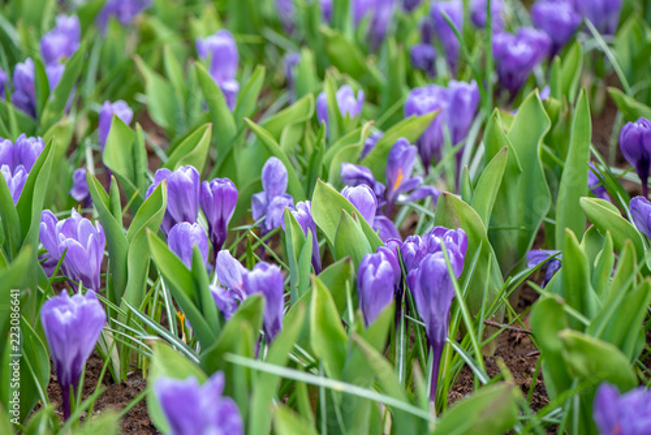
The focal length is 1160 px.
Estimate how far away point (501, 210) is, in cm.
99.5
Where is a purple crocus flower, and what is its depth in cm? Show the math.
Pixel: (434, 306)
Endpoints: (432, 254), (435, 399)
Size in the image = sqrt((435 - 432)^2 + (399 - 254)^2) = 145 px
True size: about 10.0 cm
Distance from the camera = focal length * true size / size in the image = 1160 * 10.0 / 145 = 80.0 cm
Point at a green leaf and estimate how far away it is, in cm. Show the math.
Pixel: (574, 173)
Endpoints: (561, 245), (585, 91)
Size in the image = sqrt((585 - 561)^2 + (245 - 91)^2) = 156 px
True size: about 12.8 cm
Distance from the camera = focal length * true size / size in the image = 1160 * 12.8 / 156 = 95.2 cm
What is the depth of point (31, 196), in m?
0.905
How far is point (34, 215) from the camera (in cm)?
88.4
